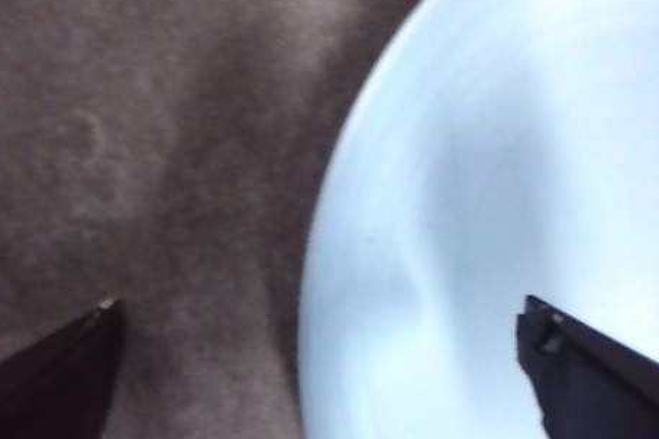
Please say distance from gripper finger tip until the cloth at (116, 41). Report lengths in centimeters.
Answer:
7.4 cm.
In the gripper's frame, what is the left/right and up/down move toward the plate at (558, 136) (centimeters)?
Answer:
5.7 cm to the right, 2.8 cm up.
Still short of the plate after the jaws advance 9 cm straight ahead?
Answer:
No.
